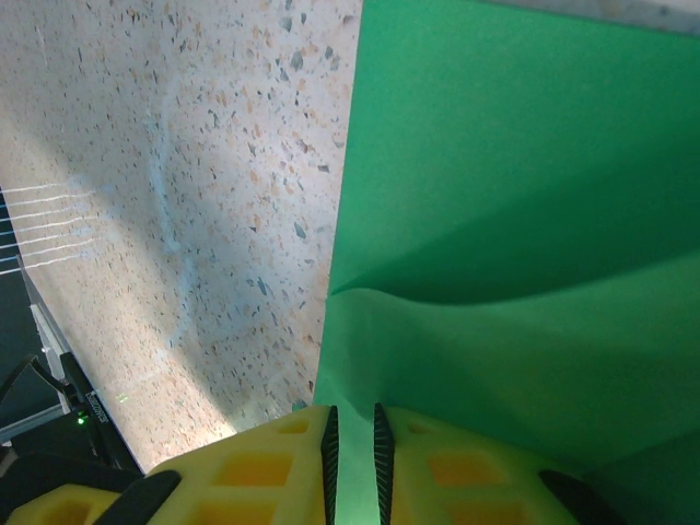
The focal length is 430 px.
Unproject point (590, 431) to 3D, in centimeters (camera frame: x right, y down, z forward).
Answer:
(3.4, 2.3, 6.0)

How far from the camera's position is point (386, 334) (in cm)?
8.3

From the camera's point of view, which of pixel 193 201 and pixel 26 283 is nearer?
pixel 193 201

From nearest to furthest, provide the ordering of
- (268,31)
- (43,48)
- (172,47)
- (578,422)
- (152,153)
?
(578,422)
(268,31)
(172,47)
(152,153)
(43,48)

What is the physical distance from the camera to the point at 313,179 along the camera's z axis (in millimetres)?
89

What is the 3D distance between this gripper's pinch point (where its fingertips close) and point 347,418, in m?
0.009

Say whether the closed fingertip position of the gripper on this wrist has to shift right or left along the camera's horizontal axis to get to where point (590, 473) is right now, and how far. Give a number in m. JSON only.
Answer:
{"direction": "right", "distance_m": 0.033}

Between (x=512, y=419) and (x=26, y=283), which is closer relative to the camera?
(x=512, y=419)

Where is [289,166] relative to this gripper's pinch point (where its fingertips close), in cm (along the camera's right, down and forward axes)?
(-1.5, -5.7, 0.1)

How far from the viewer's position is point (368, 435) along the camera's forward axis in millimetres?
97

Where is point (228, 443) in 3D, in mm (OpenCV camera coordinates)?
(-21, 29, 71)

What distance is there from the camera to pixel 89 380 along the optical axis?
16.39 inches

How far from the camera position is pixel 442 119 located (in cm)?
6.4

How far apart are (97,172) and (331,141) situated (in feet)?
0.539

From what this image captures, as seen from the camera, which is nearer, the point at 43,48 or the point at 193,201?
the point at 193,201

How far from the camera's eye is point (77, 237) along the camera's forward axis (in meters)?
0.271

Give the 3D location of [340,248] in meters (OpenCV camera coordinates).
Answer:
(-0.002, -0.004, 0.087)

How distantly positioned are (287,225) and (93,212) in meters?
0.175

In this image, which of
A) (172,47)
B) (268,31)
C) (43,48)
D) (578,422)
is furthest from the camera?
(43,48)

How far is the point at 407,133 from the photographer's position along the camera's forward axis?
2.70 inches

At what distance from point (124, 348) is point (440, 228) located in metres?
0.253

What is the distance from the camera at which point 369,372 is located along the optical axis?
0.298ft

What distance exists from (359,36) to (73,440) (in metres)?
0.431

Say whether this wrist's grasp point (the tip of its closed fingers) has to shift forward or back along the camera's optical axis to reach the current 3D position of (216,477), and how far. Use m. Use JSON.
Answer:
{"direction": "back", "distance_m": 0.031}

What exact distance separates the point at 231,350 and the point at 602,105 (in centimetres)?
12.7

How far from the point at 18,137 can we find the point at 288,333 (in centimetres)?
33.7

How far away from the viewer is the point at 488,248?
6.4 centimetres
